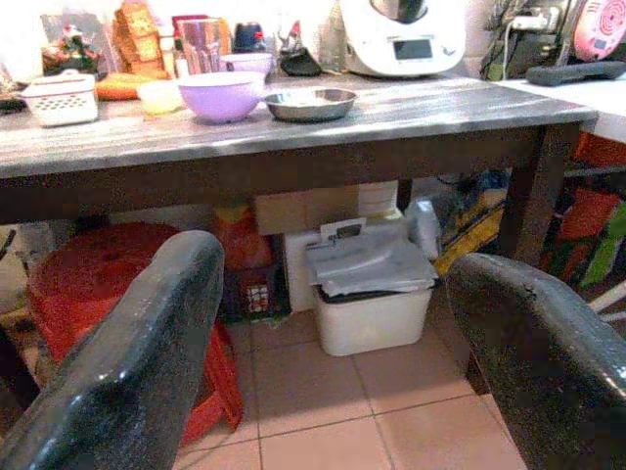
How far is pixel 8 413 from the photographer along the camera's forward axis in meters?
0.76

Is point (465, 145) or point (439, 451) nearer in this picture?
point (465, 145)

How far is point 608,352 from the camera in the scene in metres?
0.06

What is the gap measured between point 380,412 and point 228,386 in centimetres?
38.3

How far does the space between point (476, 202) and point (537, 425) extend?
1093mm

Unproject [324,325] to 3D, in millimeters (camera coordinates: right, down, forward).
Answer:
(19, 249, 1081)

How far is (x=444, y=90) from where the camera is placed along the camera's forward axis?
816mm

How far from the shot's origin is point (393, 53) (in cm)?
91.7

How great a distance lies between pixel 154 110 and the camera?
0.71 meters

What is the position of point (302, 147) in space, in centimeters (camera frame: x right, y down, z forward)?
(-2.1, -12.8, 58.8)

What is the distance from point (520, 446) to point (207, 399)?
2.965 feet

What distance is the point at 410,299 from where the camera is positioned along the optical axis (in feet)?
3.48

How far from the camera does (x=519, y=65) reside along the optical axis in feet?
3.47

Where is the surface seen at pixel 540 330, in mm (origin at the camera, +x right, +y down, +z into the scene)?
(39, 17, 69)

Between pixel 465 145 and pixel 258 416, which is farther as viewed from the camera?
pixel 258 416

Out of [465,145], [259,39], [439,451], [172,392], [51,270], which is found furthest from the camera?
[259,39]

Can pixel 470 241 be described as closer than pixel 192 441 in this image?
No

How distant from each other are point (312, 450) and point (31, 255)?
33.63 inches

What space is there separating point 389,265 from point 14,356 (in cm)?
84.6

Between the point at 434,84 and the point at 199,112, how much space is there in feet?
1.74

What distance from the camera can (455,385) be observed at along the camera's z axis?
3.422ft

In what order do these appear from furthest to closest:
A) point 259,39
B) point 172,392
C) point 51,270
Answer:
point 259,39 > point 51,270 > point 172,392

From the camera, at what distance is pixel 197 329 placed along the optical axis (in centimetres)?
8.3
